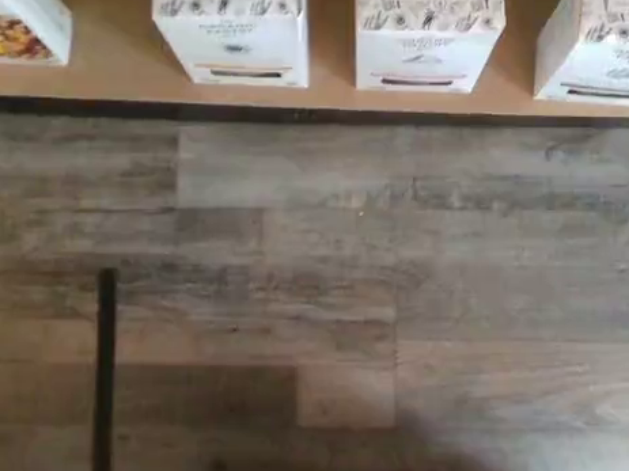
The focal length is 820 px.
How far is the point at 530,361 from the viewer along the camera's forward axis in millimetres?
878

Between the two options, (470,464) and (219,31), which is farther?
(470,464)

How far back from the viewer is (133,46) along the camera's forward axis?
0.868 metres

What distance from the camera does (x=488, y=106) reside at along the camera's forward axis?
845mm

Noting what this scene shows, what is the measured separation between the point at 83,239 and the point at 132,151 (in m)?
0.111

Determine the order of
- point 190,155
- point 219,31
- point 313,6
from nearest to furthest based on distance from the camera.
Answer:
point 219,31 → point 313,6 → point 190,155

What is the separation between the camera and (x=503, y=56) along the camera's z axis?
84.9 cm

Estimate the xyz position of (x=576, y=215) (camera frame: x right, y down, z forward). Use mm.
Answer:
(290, -23, 896)

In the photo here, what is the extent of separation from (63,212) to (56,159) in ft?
0.197

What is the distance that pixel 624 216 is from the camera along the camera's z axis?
0.893m

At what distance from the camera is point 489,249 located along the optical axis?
89.5cm

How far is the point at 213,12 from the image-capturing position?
26.72 inches

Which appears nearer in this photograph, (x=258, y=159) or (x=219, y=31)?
(x=219, y=31)

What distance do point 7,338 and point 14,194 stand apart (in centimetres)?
15.8

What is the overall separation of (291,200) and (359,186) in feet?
0.254

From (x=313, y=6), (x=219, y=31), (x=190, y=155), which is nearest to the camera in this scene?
(x=219, y=31)

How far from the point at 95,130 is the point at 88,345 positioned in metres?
0.238

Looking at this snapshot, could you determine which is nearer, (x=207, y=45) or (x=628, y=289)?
(x=207, y=45)

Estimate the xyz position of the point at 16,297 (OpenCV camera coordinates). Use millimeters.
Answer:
(-324, 68, 913)

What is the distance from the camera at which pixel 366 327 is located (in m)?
0.891

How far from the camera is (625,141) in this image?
0.904 meters

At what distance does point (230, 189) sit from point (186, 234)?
69 mm

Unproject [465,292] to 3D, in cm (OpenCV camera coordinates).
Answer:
(16.6, 6.3, 89.0)
